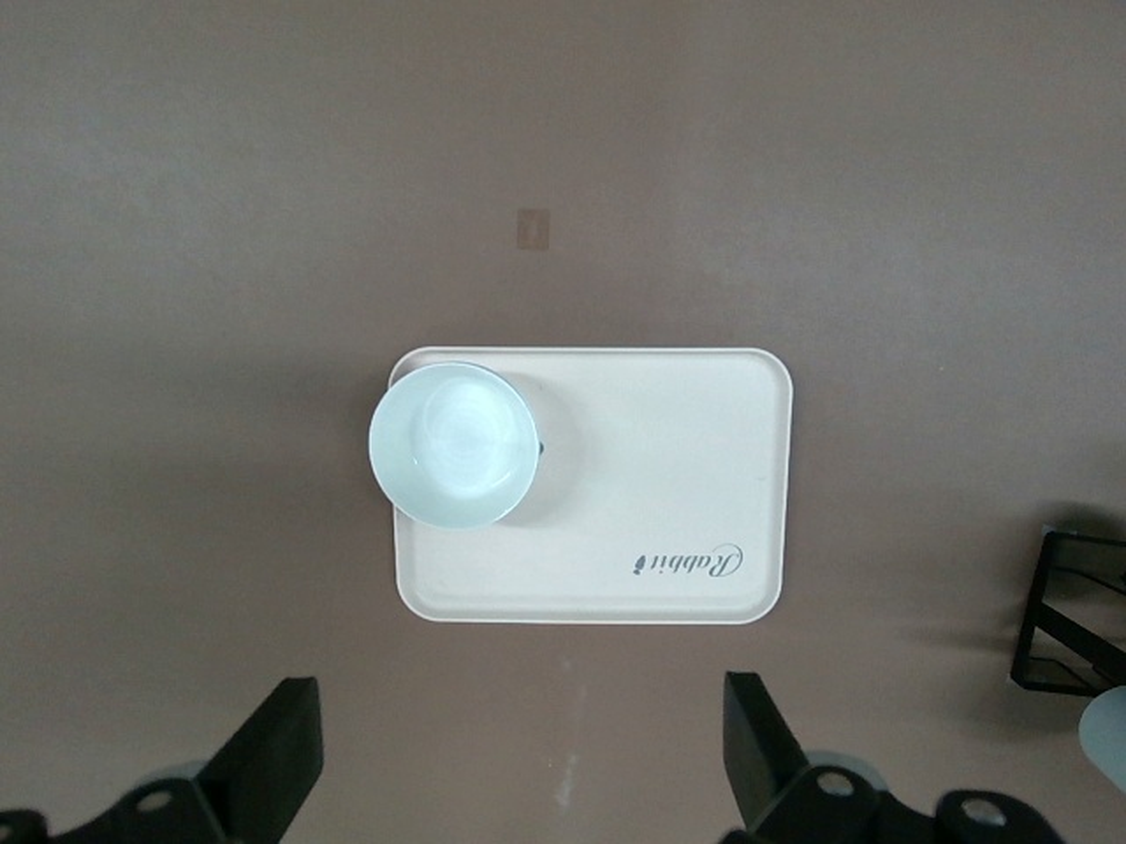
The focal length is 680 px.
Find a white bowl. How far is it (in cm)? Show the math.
Position in the image: (451, 438)
Opposite edges: (370, 445), (539, 445)
Size in the image = 539 - 370 = 169 px
True size ≈ 11.8 cm
Depth = focal length * true size / size in the image = 680 * 11.8 / 169 = 47.5 cm
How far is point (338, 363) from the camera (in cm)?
52.5
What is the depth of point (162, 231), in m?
0.51
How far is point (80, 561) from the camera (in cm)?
55.6
